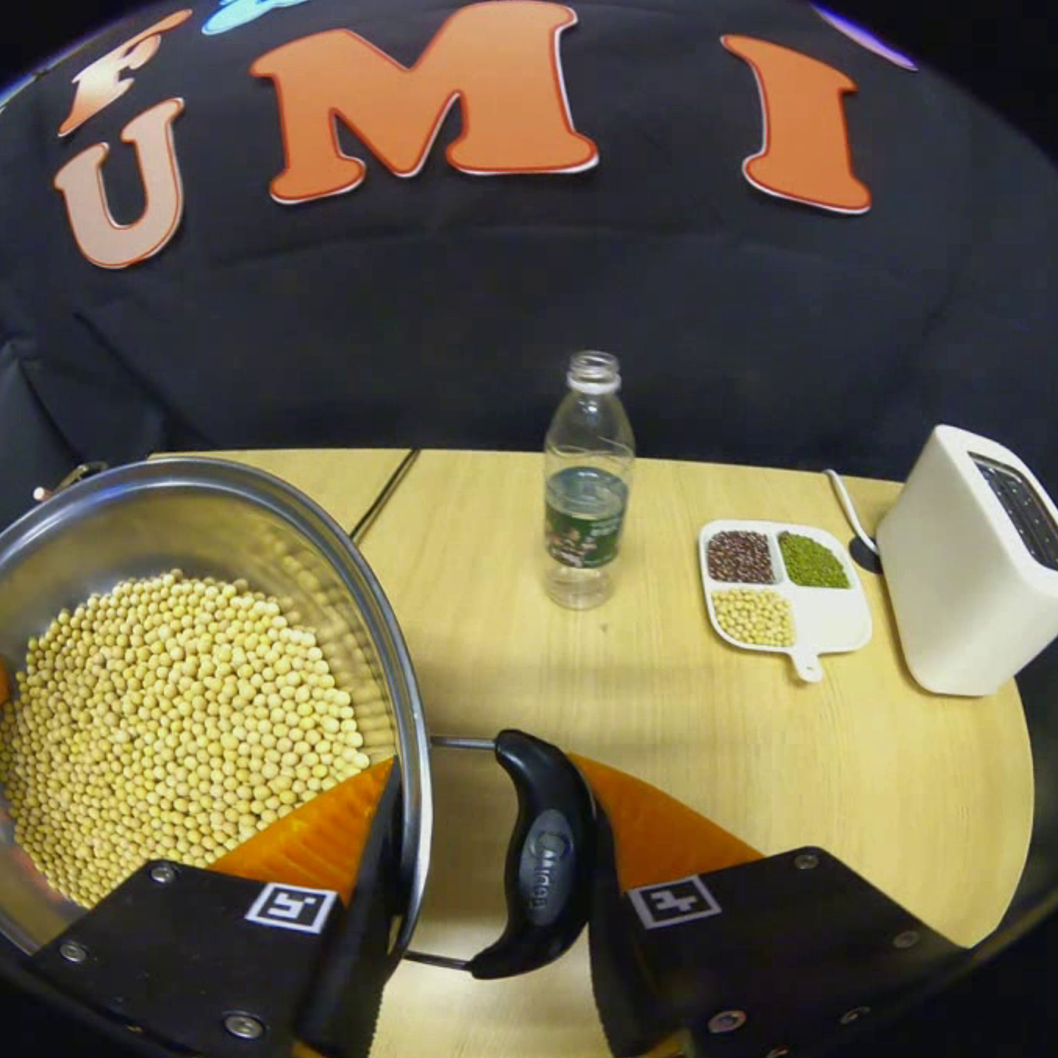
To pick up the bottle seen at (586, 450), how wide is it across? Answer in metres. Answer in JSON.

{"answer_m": 0.055}

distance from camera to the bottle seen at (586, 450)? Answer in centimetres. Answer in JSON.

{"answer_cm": 29.3}

